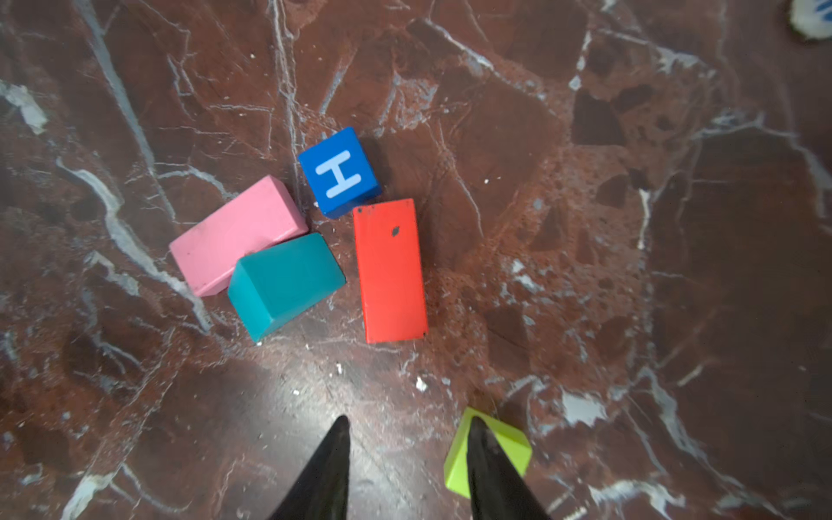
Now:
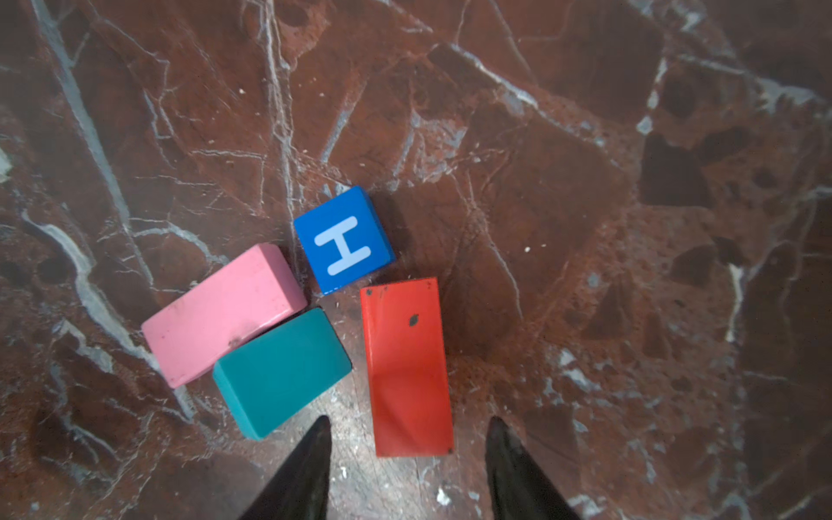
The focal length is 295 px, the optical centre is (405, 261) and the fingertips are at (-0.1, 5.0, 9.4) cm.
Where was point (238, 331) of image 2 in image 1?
[252, 245]
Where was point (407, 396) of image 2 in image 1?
[391, 292]
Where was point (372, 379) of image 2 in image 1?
[362, 280]
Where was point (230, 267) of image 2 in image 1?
[244, 194]
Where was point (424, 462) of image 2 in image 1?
[405, 356]
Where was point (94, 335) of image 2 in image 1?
[122, 264]
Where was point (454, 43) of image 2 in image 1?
[427, 18]
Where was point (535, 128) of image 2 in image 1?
[491, 85]
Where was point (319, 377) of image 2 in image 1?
[320, 285]
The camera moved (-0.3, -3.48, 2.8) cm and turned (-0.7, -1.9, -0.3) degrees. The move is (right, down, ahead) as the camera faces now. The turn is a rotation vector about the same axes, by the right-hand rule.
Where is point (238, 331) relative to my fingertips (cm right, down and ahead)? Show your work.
Match in image 1: (252, 245)
Lens distortion: small
Corrected for the turn = (252, 245) rotated by (0.7, 1.9, 0.3) degrees = (264, 241)
Shift in y = 241 - 331 = -90 px
Pixels from centre = 241 - 261 = -20 px
Depth = (focal length * move down - pixels from centre * move ahead) / shift = (295 * (-3.48) - (-20) * 2.8) / (-90) = (-1026.6 - (-56)) / (-90) = -970.6 / (-90) = 10.8 cm
Right of the camera ~ -6.1 cm
Down from the camera ~ 2.4 cm
From the fingertips = (right, down, depth) - fingertips = (-6.1, 2.4, 10.8) - (-0.1, 5.0, 9.4) = (-6.0, -2.6, 1.4) cm
Is that point where the fingertips would close? no
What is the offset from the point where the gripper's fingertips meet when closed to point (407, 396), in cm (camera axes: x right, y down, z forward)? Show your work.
Match in image 1: (391, 292)
Lens distortion: small
Corrected for the turn = (391, 292) rotated by (0.7, 1.9, 0.3) degrees = (401, 288)
Shift in y = 288 - 396 = -108 px
Pixels from centre = 288 - 261 = 27 px
Depth = (focal length * move down - pixels from centre * move ahead) / shift = (295 * (-3.48) - 27 * 2.8) / (-108) = (-1026.6 - 75.6) / (-108) = -1102.2 / (-108) = 10.2 cm
Right of the camera ~ 0.1 cm
Down from the camera ~ 4.4 cm
From the fingertips = (right, down, depth) - fingertips = (0.1, 4.4, 10.2) - (-0.1, 5.0, 9.4) = (0.2, -0.6, 0.8) cm
Is that point where the fingertips would close? maybe
